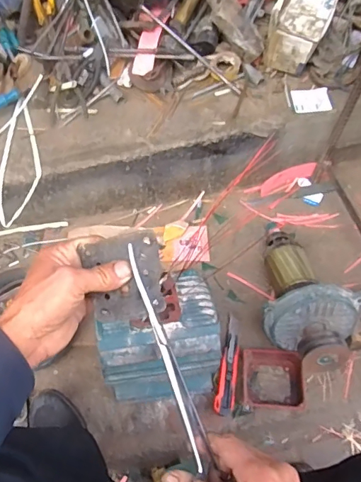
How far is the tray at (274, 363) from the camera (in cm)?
81.6
